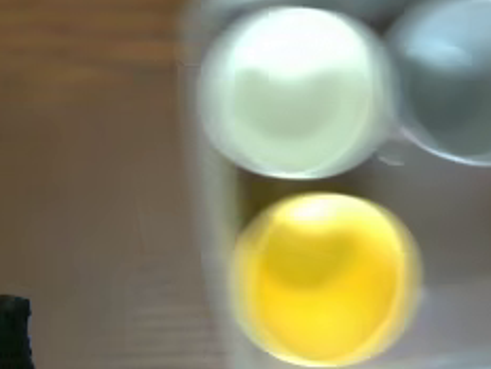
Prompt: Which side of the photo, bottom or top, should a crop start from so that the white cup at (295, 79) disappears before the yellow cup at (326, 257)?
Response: top

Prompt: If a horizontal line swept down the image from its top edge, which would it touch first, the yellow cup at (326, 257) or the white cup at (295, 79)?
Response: the white cup

